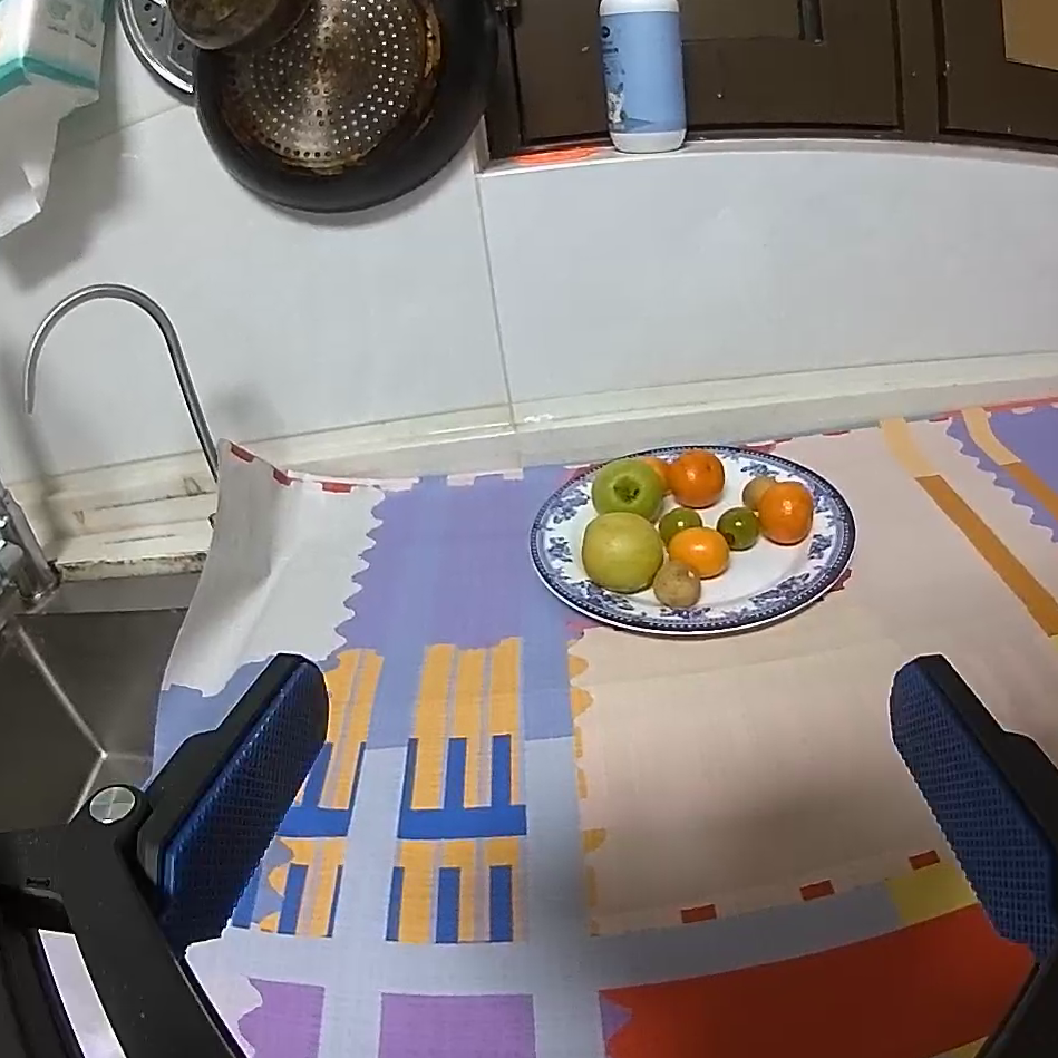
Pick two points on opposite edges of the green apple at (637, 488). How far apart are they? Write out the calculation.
Actual size ≈ 5.1 cm
Opposite edges: (593, 482), (667, 492)
Size in the image = √((667 - 593)² + (492 - 482)²) = 75 px
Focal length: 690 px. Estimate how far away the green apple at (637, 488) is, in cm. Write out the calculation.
Depth = focal length × actual size / size in the image = 690 × 5.1 / 75 = 46.9 cm
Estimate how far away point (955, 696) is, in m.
0.090
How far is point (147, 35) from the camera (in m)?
0.364
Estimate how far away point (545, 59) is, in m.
0.482
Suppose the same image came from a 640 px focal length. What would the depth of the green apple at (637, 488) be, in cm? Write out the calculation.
Depth = focal length × actual size / size in the image = 640 × 5.1 / 75 = 43.5 cm
